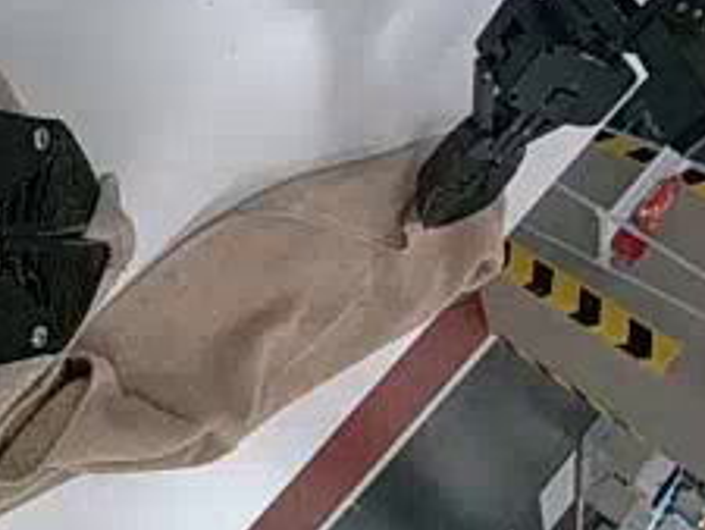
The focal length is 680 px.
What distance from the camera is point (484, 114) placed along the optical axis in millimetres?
438

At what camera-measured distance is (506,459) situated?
475.4 centimetres

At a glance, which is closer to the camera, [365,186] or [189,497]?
[365,186]

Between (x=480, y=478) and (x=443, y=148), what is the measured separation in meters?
4.371

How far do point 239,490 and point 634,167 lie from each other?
2267mm

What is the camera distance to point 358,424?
2.723 m

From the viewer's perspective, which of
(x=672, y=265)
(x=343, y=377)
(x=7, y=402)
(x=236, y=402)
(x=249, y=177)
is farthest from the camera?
(x=672, y=265)

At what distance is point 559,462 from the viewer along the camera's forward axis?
20.271ft

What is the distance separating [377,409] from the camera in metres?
2.785

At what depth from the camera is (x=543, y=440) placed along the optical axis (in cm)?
531.3

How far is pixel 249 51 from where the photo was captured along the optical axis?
14.65 inches

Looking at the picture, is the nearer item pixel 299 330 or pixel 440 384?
pixel 299 330

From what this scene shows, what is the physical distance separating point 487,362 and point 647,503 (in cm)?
554.3

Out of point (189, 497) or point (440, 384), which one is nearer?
point (189, 497)

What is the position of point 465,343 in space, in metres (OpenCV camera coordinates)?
(0.502, 0.348, 3.086)

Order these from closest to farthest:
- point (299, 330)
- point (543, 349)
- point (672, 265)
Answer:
point (299, 330)
point (672, 265)
point (543, 349)

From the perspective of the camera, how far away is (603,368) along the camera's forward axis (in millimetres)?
2552

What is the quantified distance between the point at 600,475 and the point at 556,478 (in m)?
0.889

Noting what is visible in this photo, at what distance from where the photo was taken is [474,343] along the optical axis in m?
3.174

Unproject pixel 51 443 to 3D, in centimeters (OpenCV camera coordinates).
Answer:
(-17.4, 10.3, 39.3)

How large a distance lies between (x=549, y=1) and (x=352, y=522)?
3156 mm

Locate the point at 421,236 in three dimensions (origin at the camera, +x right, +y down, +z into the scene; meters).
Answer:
(0.059, -0.025, 0.596)

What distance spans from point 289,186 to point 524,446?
15.947 ft
